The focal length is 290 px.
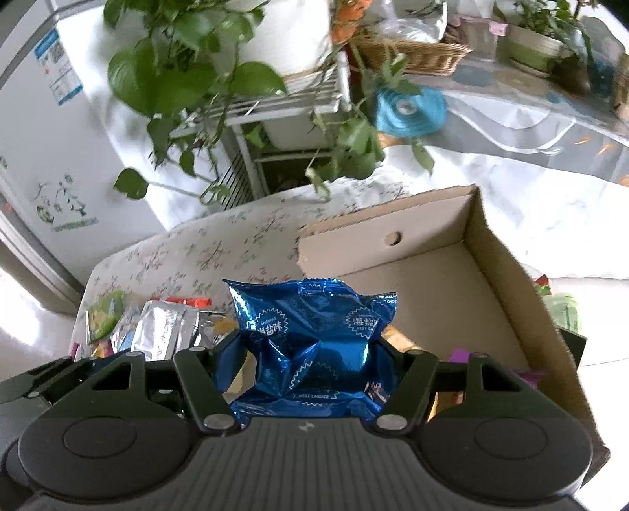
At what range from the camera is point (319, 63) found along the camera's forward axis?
308 millimetres

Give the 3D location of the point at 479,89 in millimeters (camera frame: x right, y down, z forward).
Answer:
(257, -265, 314)

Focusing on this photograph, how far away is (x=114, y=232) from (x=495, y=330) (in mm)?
595

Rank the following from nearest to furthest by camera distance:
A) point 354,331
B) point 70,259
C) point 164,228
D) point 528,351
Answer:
point 354,331 → point 528,351 → point 164,228 → point 70,259

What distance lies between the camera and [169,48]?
251 millimetres

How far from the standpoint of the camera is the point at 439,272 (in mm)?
286

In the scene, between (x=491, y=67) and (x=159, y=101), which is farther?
(x=491, y=67)

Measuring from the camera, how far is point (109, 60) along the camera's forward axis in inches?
9.71

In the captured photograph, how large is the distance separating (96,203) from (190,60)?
29.2 cm

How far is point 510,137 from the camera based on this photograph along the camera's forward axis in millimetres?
326

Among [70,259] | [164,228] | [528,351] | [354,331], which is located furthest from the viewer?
[70,259]

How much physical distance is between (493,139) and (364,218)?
0.287m

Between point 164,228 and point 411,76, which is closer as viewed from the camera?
point 411,76

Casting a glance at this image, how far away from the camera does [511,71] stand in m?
0.376

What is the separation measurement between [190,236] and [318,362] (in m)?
0.378

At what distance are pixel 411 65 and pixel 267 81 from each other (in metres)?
0.259

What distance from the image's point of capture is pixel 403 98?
33.3 centimetres

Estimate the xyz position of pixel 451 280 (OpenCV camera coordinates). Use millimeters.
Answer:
(152, 12, 279)

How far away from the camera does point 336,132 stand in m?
0.337

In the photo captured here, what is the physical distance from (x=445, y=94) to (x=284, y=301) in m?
0.372

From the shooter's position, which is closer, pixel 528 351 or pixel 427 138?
pixel 528 351

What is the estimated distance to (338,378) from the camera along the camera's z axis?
109 mm

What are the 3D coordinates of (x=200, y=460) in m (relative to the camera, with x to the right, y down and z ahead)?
(-0.019, 0.035, 0.042)
